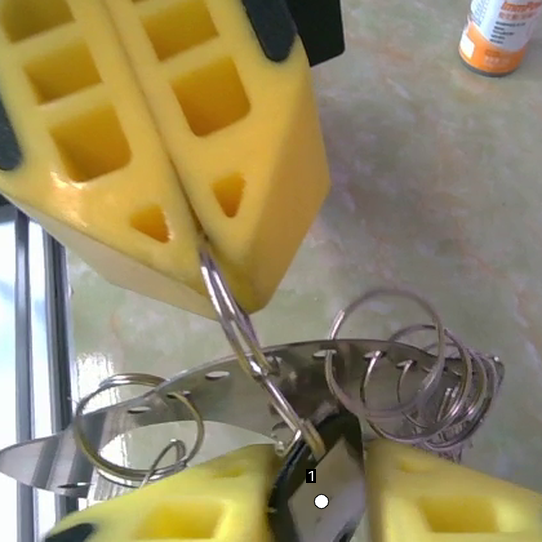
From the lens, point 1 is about 9 cm away.
